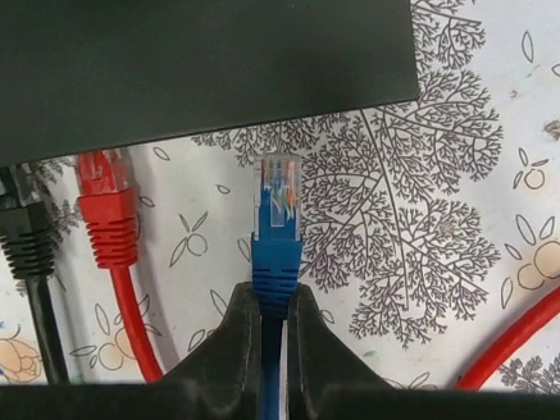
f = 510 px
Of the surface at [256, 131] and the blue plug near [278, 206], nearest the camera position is the blue plug near [278, 206].
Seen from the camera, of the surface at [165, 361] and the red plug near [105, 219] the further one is the surface at [165, 361].
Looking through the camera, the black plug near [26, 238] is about 14.5 centimeters away.
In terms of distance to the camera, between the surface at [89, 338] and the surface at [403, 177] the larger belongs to the surface at [89, 338].
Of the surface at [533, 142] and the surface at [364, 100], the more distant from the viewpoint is the surface at [533, 142].
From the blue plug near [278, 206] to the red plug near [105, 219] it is 5.0 centimeters.
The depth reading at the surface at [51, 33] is 12.3 centimeters.
